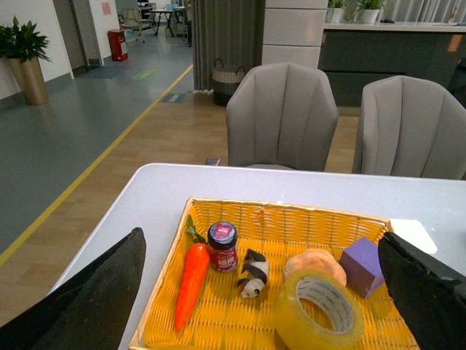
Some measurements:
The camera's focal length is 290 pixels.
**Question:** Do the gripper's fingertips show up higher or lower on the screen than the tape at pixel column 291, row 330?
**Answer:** Higher.

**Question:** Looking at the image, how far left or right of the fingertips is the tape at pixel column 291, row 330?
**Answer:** Right 6.4 cm.

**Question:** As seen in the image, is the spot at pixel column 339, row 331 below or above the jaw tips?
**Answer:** Below.

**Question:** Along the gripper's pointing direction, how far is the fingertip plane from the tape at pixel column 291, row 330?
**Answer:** 13.6 cm.

